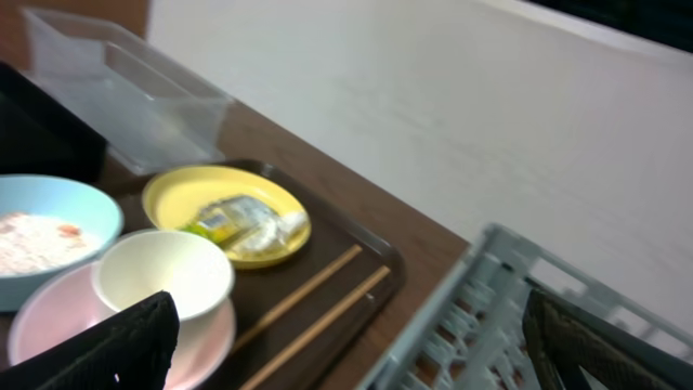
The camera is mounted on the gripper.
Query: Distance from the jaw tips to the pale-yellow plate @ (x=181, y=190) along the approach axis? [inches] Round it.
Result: 12 inches
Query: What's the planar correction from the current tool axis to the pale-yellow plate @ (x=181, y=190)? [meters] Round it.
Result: Left 0.20 meters / down 0.10 meters
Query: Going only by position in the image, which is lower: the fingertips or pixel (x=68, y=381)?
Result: Pixel (x=68, y=381)
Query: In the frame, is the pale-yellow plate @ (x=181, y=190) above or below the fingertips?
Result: Above
